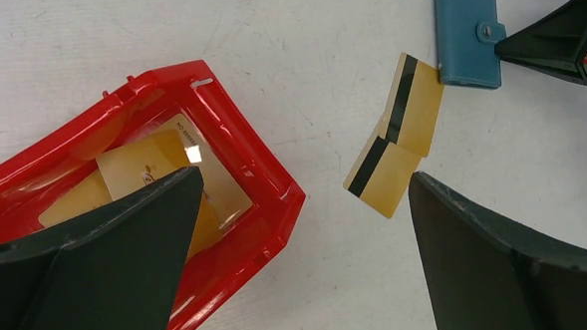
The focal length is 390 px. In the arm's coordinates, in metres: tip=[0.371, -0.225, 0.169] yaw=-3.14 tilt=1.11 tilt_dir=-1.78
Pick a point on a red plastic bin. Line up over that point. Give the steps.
Red plastic bin: at (38, 174)
Where the gripper would land: (232, 191)
Offset right in the image ~ -0.108 m
Offset up in the image ~ 0.003 m
Image right, in the arm's axes = (cos(yaw), sin(yaw)) = (cos(-3.14), sin(-3.14)) = (-1.000, -0.002)
Image up, in the arm's axes = (-sin(yaw), cos(yaw)) = (0.002, -1.000)
Move = offset right * image right + offset up * image up = -0.108 * (-1.000, -0.002) + 0.003 * (0.002, -1.000) = (0.108, -0.003) m
New position = tip + move = (0.371, -0.225) + (0.108, -0.003) = (0.479, -0.228) m
Length of the move = sqrt(0.108**2 + (-0.003)**2) = 0.108 m
Lined up to begin with (within 0.02 m)? 0.108 >= 0.02, so no
